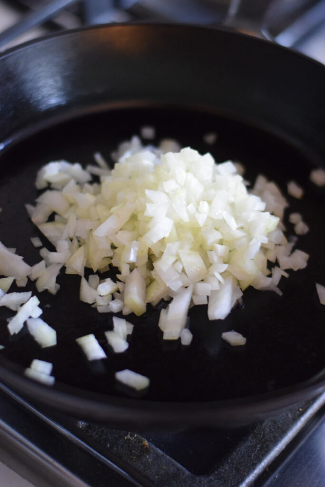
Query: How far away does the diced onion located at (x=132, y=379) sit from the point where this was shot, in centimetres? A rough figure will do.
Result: 29
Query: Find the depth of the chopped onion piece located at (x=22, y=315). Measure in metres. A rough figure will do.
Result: 0.31
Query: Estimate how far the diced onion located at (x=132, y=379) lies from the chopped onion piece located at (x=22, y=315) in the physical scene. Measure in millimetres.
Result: 57
